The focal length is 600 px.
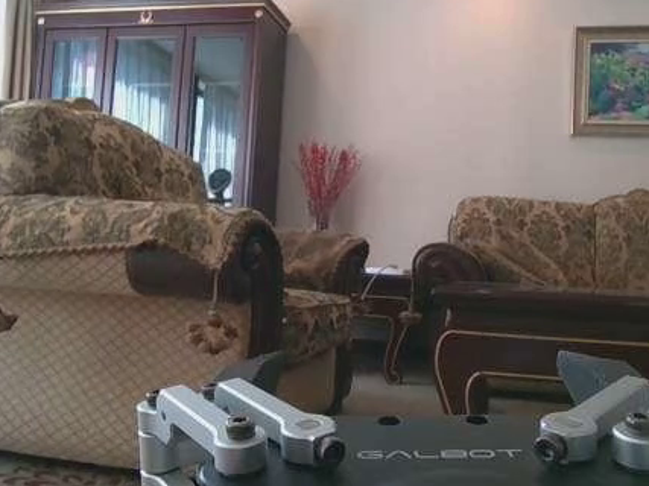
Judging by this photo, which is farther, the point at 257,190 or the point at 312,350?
the point at 257,190

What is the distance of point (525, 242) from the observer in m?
2.65

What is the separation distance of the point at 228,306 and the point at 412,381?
1598 mm

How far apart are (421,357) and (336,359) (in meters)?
0.99

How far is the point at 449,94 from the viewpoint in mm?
3503

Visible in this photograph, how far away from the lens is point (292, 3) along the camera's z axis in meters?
3.82

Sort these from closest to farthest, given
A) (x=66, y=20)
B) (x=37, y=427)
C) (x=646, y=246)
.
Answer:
(x=37, y=427) → (x=646, y=246) → (x=66, y=20)

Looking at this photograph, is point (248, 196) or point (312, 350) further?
point (248, 196)

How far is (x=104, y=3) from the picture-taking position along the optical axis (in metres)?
3.70

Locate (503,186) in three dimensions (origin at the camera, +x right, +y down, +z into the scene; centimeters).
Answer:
(104.3, -33.1, 338.5)

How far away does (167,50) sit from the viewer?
361.0cm

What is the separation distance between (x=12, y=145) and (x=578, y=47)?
9.697 ft

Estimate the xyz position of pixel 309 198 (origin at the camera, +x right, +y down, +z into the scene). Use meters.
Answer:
(-0.082, -0.264, 3.532)

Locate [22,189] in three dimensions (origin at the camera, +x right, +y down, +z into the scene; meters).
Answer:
(-0.739, -0.134, 1.548)

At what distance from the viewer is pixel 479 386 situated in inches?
54.14

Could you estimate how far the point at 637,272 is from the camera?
2.85 m

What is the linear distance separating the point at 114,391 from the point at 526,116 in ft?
9.04

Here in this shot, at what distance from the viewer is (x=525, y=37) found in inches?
133.48

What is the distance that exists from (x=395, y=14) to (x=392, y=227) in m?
1.32

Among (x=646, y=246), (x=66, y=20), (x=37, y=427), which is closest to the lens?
(x=37, y=427)

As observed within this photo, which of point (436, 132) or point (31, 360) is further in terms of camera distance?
point (436, 132)

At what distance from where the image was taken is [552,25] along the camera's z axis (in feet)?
10.98

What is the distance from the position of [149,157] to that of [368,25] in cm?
212.1
